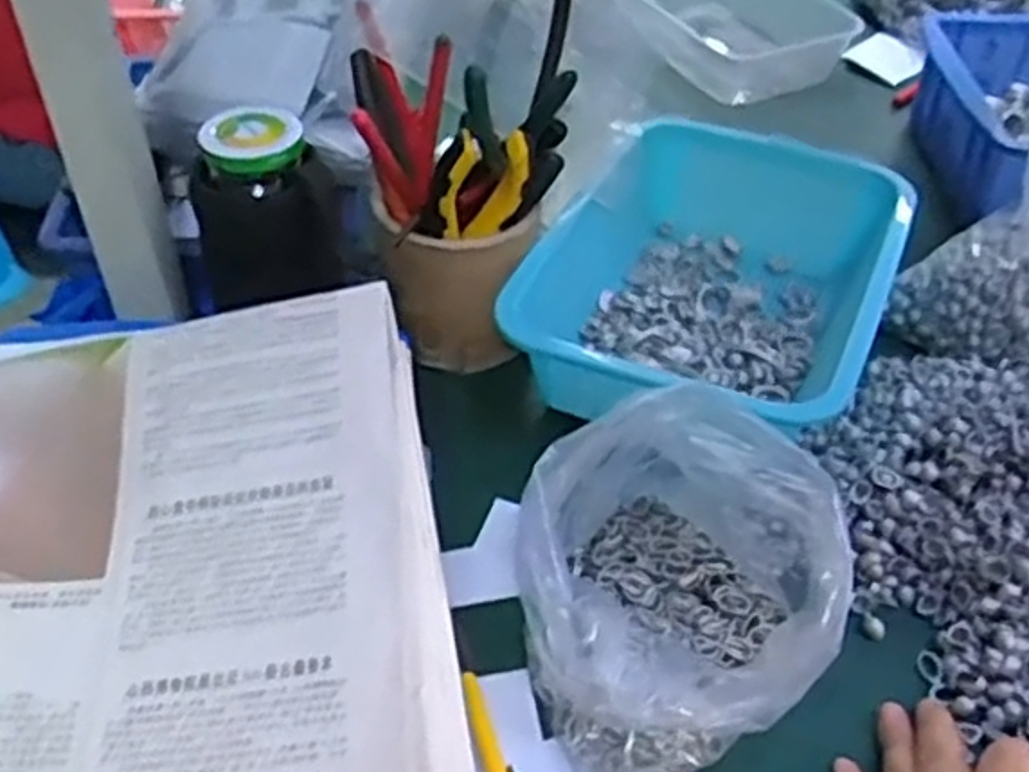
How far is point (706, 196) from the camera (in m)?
0.602
